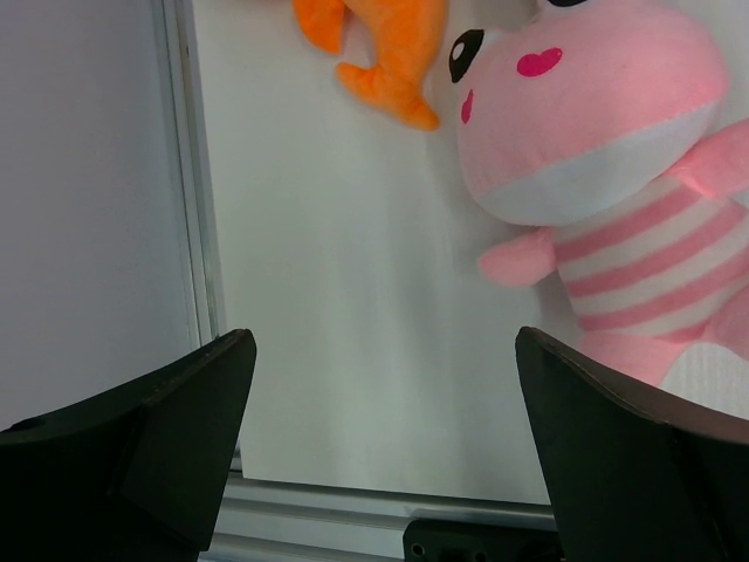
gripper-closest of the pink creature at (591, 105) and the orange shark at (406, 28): The pink creature
